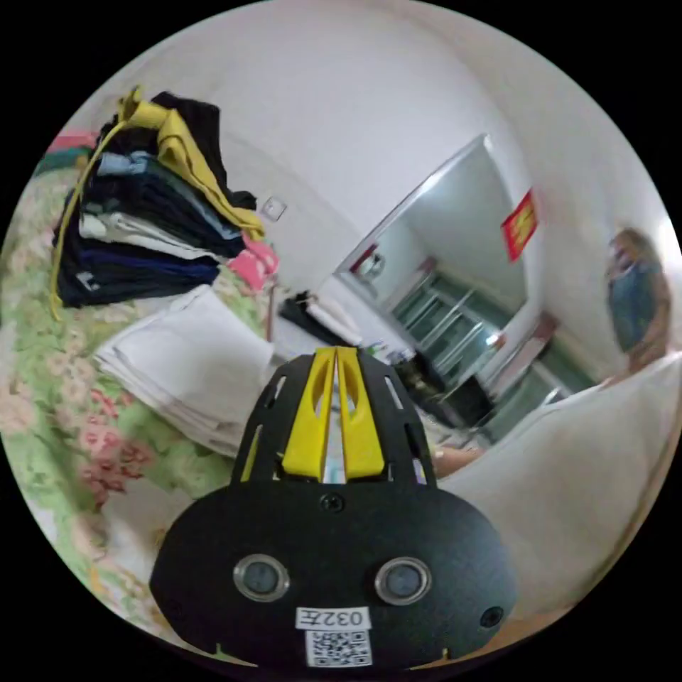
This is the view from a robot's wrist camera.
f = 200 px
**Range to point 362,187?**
92.0 cm

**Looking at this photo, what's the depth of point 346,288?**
125.9 cm

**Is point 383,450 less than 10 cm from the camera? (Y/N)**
Y

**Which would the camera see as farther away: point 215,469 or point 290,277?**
point 290,277

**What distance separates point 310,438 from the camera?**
7.1 cm

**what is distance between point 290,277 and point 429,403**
122.5 cm

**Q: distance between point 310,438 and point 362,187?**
128.4 cm

